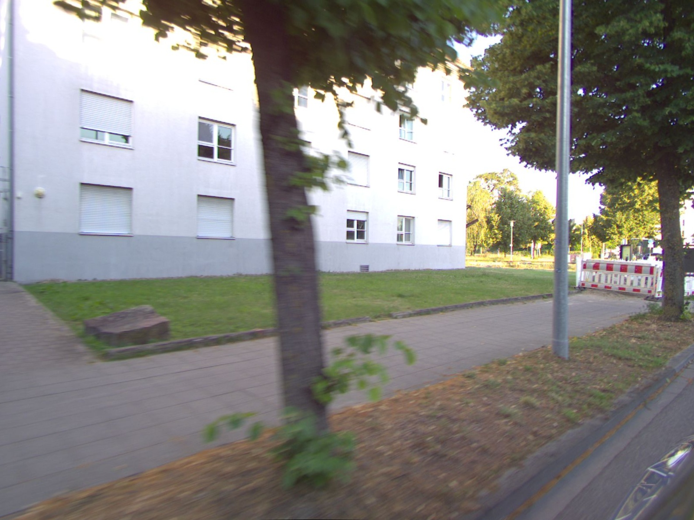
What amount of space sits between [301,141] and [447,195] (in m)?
24.6

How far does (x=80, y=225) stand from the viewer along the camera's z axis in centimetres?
1243

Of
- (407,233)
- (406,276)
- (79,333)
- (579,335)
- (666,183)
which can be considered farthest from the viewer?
(407,233)

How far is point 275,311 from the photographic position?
8.15 meters

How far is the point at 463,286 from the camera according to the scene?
13960mm

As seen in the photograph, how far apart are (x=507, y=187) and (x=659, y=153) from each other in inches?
2148

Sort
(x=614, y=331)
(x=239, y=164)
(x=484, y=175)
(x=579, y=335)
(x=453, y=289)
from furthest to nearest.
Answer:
(x=484, y=175) → (x=239, y=164) → (x=453, y=289) → (x=614, y=331) → (x=579, y=335)

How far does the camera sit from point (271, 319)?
287 inches

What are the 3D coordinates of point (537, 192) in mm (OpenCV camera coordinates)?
(29758, -10273, 70129)

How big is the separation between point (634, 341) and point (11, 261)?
47.6 ft

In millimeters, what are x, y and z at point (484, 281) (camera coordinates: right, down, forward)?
(5116, 794, 16559)

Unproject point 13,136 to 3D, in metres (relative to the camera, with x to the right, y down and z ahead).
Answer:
(-9.12, -3.24, 11.09)

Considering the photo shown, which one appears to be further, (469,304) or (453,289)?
(453,289)

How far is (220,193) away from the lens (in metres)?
15.6

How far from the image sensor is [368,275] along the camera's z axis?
17.7m

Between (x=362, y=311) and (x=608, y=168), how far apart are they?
241 inches

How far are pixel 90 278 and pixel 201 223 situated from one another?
4.10 meters

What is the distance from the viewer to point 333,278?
15143mm

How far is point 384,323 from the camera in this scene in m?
7.80

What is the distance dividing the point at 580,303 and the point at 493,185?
60126 mm

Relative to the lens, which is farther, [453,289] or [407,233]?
[407,233]

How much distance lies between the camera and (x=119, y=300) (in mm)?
8680

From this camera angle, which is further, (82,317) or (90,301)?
(90,301)
